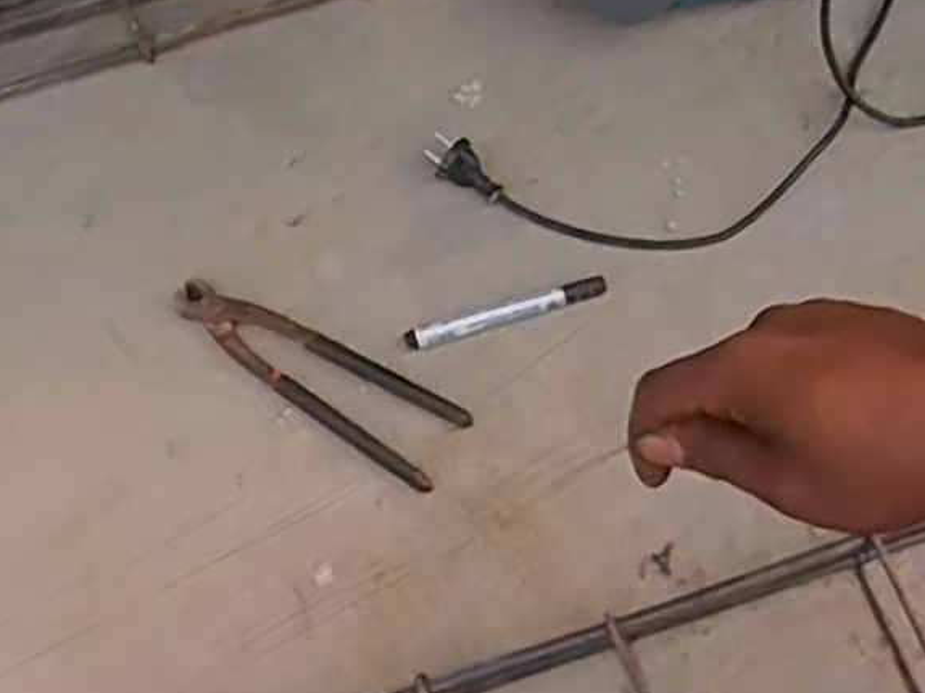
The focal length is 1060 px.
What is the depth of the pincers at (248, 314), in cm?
72.5
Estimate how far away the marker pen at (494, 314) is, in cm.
73.2
